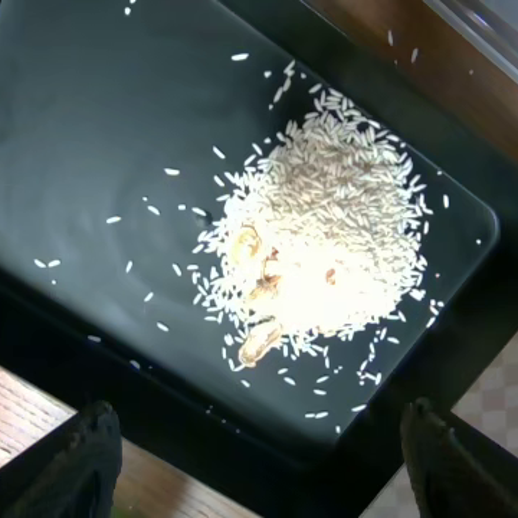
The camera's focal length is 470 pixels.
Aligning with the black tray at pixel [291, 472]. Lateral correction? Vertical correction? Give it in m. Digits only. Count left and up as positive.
-0.018, -0.138
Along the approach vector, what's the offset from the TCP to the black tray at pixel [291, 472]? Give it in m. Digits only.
0.101
